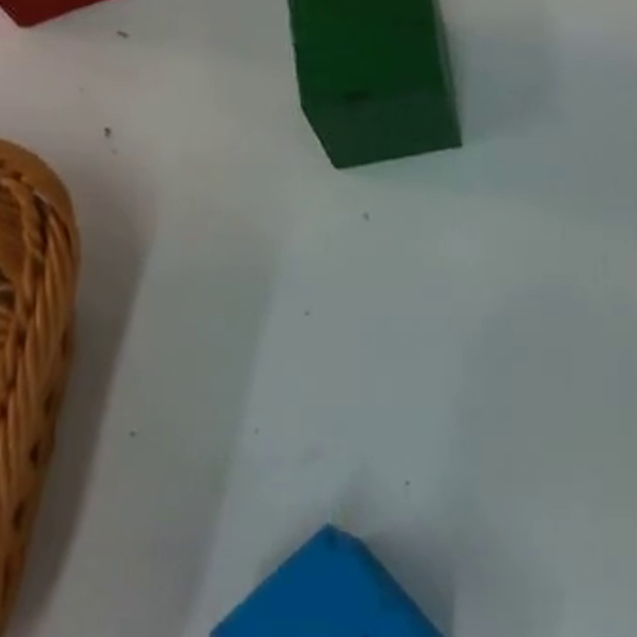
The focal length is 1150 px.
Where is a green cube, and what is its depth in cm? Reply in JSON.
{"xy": [373, 68], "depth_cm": 38.1}
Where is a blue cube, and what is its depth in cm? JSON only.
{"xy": [331, 594], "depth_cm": 34.3}
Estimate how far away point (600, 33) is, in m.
0.426
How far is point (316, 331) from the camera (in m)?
0.416
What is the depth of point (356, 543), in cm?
36.8
